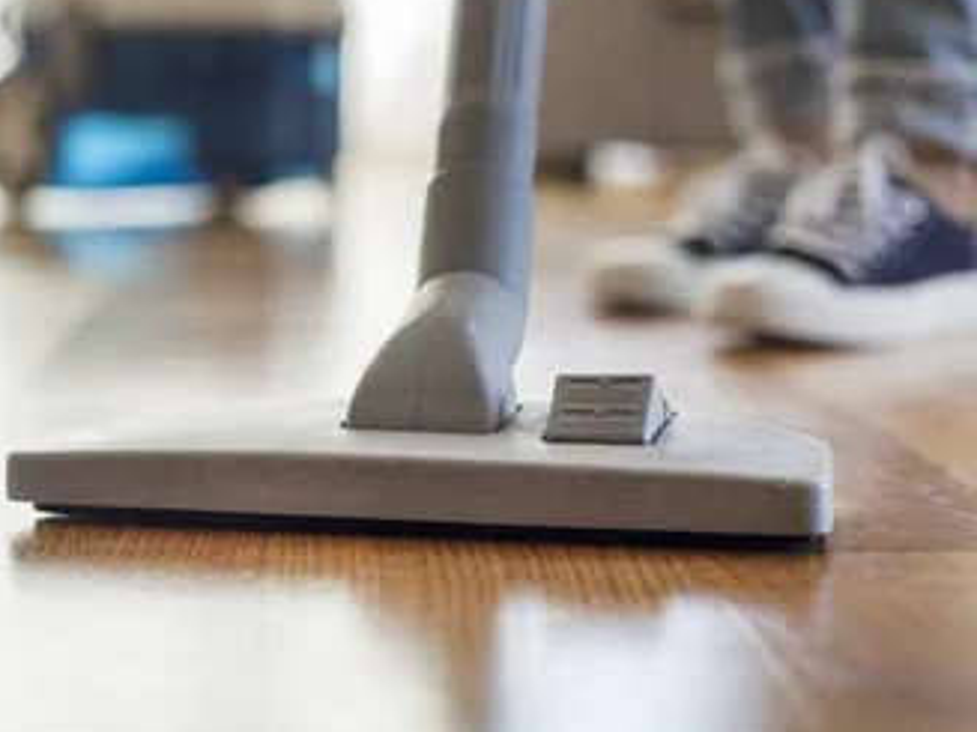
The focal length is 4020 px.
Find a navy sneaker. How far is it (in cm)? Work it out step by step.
Pixel: (697, 234)
Edge pixels: (605, 312), (796, 156)
Size in pixels = √((796 - 605)² + (312 - 156)²) = 247 px
True size ≈ 16.6 cm
Distance from the camera = focal length × true size / size in pixels = 4020 × 16.6 / 247 = 270.2 cm
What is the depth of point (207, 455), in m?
1.82
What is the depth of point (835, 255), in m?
2.44
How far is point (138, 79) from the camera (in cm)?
372.6
